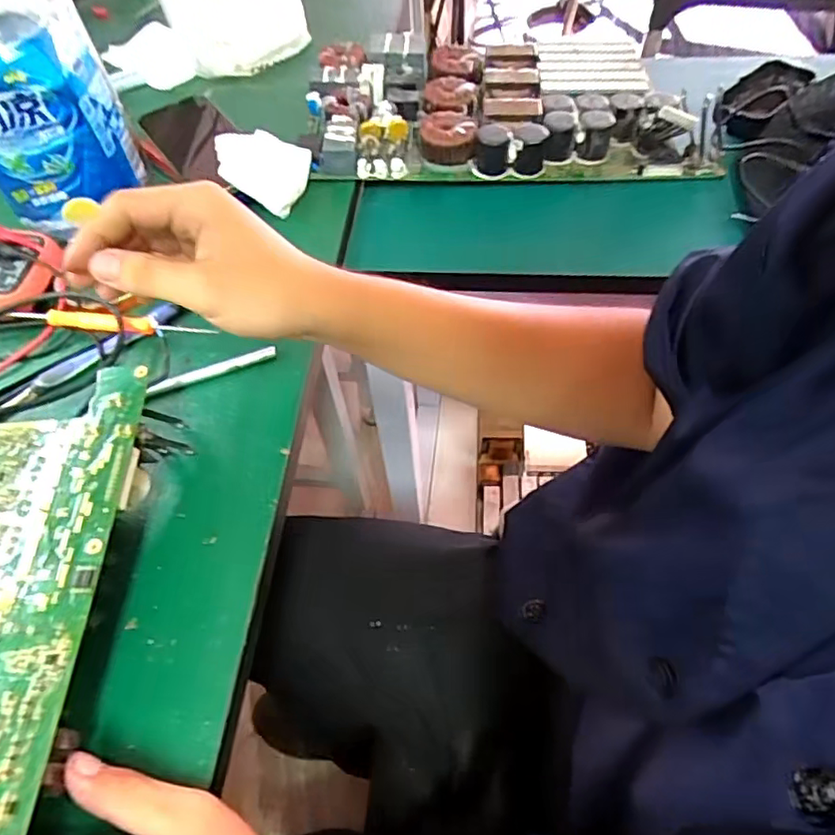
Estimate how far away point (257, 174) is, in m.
0.483
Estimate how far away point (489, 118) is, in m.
0.525
